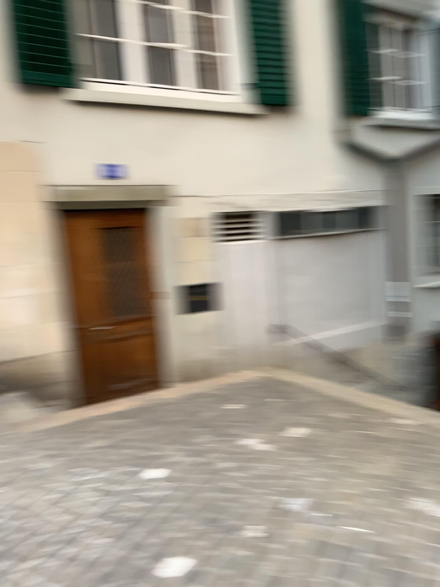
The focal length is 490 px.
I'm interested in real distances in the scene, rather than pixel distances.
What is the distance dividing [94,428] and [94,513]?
1.18 metres

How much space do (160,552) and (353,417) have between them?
186cm

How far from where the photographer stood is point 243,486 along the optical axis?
2.54 meters

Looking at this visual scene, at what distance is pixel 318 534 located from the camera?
2092 mm

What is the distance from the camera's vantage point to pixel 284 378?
474cm

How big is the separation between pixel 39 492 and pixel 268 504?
4.00 ft

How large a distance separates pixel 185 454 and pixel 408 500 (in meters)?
1.28

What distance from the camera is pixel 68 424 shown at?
3.66 m

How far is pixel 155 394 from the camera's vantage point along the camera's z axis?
4.36m

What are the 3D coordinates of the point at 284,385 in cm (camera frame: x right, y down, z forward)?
(59, 89, 446)

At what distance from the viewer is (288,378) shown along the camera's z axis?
4.73 metres

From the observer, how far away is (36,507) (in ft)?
8.09

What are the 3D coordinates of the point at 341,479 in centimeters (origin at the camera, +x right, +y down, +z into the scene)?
(64, 100, 254)

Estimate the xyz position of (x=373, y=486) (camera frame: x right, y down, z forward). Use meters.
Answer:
(0.78, 1.00, 2.46)

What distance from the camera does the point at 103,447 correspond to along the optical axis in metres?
3.16

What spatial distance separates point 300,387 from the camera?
14.2ft
